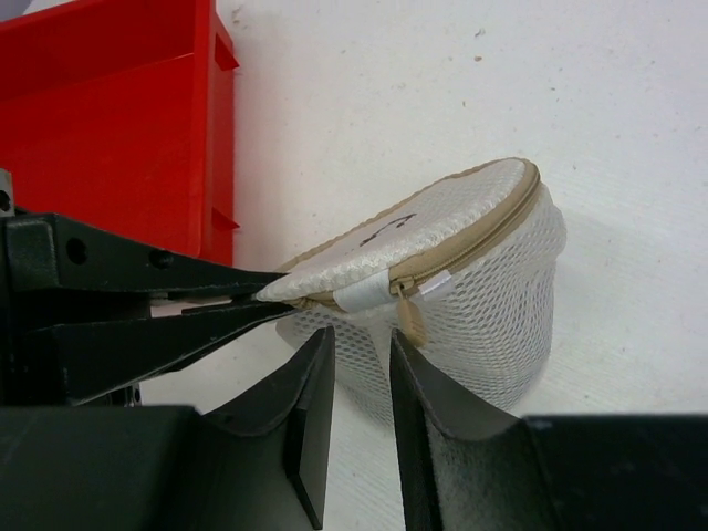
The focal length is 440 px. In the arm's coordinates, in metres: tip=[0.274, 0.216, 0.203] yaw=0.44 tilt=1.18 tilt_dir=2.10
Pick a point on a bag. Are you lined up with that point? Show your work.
Bag: at (450, 268)
Going straight down, the gripper lands at: (419, 367)
Offset right in the image ≈ 0.033 m
Offset up in the image ≈ 0.020 m
Image right, in the arm's axes = (cos(yaw), sin(yaw)) = (cos(0.44), sin(0.44)) = (0.905, 0.426)
Image up, in the arm's axes = (-sin(yaw), cos(yaw)) = (-0.426, 0.905)
Move = offset right × image right + offset up × image up = 0.033 × (0.905, 0.426) + 0.020 × (-0.426, 0.905) = (0.021, 0.032) m
New position = tip + move = (0.274, 0.216) + (0.021, 0.032) = (0.295, 0.248) m
Length of the move = √(0.021² + 0.032²) = 0.038 m
Lined up (within 0.02 m)? 0.038 ≥ 0.02, so no
